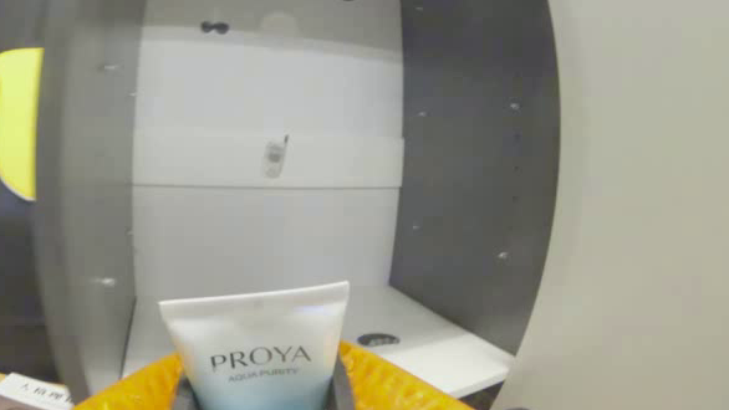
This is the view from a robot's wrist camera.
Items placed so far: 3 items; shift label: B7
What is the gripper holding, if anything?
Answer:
A white-and-blue PROYA tube.
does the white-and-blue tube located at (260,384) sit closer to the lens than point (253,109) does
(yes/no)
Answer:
yes
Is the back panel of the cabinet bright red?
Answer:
No, the back panel is white.
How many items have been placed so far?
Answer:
3 items.
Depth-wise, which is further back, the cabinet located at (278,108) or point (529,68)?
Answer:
the cabinet located at (278,108)
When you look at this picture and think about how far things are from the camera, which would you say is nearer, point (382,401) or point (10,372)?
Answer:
point (382,401)
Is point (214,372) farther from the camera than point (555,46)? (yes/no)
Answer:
no
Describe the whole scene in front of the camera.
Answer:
The camera faces an open, mostly empty cabinet with dark grey side walls, a white back and a white bottom surface. A tube is held between orange gripper fingers at the bottom of the view. Part of a yellow shape shows at the left edge, and a plain pale surface fills the right side.
